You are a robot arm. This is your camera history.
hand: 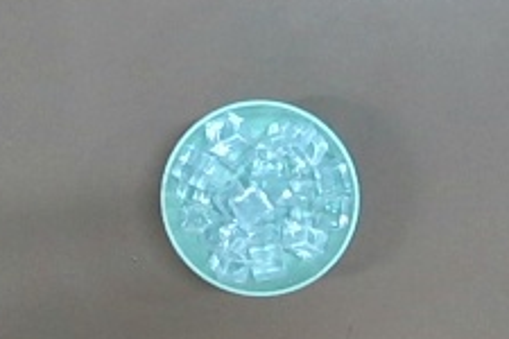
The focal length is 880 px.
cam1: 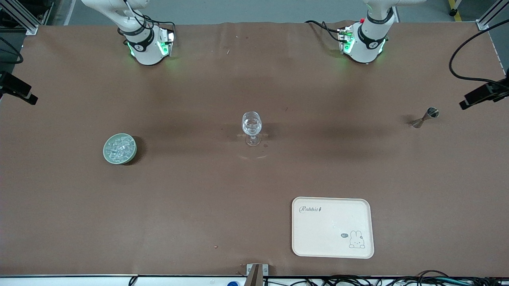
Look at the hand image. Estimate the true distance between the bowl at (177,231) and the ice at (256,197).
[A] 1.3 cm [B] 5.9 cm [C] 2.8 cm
B
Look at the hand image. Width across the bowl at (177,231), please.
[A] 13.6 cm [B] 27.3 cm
A
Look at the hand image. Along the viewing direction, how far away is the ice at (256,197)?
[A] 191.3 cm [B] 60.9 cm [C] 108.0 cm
B
